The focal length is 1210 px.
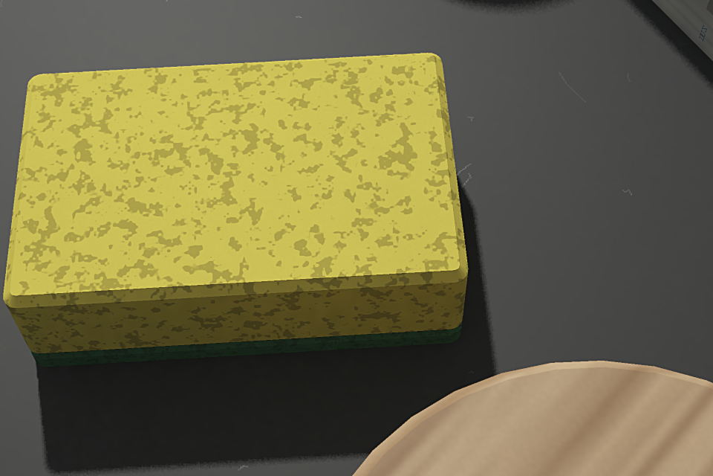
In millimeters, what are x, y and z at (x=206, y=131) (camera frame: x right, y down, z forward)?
(-36, -26, 290)

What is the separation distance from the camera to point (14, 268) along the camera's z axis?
0.885ft

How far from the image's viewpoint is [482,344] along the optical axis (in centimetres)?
29.3

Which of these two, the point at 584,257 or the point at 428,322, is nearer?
the point at 428,322

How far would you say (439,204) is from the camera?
27.7cm

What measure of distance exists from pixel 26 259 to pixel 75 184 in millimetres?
22

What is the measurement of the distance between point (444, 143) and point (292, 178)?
0.121 feet

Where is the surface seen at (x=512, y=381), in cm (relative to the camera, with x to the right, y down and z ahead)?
(2.1, 1.9, 16.3)

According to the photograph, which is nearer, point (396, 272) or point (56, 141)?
point (396, 272)

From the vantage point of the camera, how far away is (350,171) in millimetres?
283

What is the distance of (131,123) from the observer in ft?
0.957

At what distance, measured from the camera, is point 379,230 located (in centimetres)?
27.4

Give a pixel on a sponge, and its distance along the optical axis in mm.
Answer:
(236, 211), 277 mm

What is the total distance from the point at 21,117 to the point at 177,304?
0.314 ft

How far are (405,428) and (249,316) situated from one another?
0.119 metres

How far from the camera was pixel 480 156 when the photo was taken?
324mm

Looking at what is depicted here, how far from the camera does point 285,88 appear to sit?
0.973 ft

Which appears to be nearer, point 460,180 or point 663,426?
point 663,426
